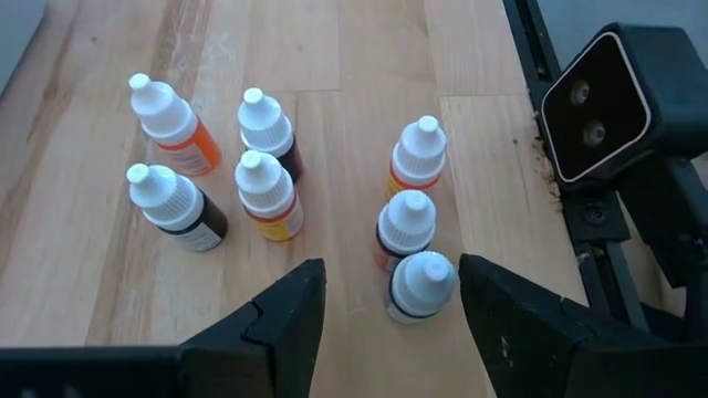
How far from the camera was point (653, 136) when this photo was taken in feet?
0.352

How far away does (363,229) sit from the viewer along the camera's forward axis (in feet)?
0.479

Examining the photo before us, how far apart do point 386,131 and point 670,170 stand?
10.3 centimetres

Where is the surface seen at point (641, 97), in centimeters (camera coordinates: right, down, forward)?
(8.8, -3.3, 11.0)

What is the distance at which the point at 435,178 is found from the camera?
12.4cm

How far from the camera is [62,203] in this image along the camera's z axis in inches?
5.81

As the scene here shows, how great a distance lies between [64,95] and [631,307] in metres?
0.262

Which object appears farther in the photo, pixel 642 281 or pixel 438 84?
pixel 438 84

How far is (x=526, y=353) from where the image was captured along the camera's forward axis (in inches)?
2.85

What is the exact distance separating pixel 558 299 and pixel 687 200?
7.2 centimetres

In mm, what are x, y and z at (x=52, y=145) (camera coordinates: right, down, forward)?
(-136, -26, 158)

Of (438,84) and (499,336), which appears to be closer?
(499,336)

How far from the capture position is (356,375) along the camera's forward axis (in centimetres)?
12.5

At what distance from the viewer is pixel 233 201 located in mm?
149

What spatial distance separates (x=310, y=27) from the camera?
188 millimetres

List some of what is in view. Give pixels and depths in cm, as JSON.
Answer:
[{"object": "dark-bodied bottle", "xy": [418, 290], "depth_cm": 10.0}]

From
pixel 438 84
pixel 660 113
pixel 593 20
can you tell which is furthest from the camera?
pixel 593 20

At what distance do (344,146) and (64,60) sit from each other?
0.148m
